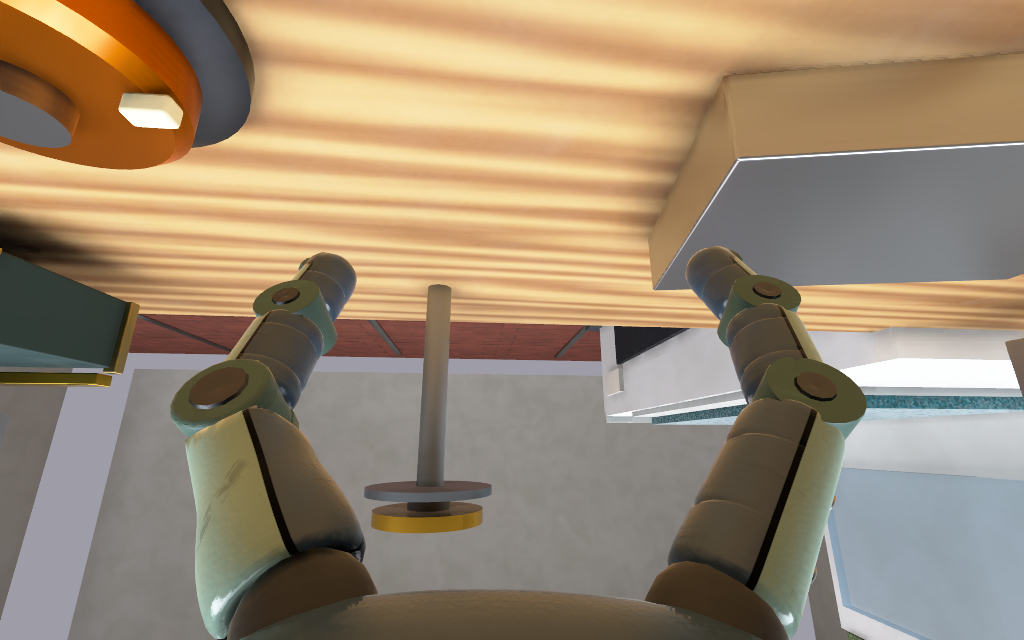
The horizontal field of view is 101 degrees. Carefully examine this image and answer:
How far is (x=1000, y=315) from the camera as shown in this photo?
61.3cm

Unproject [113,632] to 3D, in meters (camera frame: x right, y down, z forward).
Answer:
(-5.206, 4.082, 5.569)

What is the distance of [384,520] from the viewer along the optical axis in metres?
0.396

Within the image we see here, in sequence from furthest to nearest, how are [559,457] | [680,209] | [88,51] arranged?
[559,457] → [680,209] → [88,51]

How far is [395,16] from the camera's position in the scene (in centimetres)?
18.4

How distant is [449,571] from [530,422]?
2.406m

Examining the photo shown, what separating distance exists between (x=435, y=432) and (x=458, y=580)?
6.739m

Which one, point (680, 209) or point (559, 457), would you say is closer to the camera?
point (680, 209)

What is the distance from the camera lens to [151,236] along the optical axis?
1.248 ft

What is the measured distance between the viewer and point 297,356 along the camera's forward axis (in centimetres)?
6.9

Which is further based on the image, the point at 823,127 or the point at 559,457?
the point at 559,457

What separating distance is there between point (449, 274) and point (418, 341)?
4.370 m

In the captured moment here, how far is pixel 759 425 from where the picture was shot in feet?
0.173

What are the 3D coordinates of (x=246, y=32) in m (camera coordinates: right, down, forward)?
(-0.119, -0.129, 0.191)

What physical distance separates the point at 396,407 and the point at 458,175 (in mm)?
6787

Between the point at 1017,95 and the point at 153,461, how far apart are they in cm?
833.3

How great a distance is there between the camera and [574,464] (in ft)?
21.942

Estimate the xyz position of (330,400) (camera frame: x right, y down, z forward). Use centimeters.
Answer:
(-281.7, 124.9, 661.5)

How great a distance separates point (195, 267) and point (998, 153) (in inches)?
23.99

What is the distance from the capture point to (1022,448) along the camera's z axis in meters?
1.263

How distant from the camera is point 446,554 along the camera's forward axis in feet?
20.263

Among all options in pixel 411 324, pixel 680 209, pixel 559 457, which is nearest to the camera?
pixel 680 209

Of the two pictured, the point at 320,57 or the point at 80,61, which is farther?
the point at 320,57
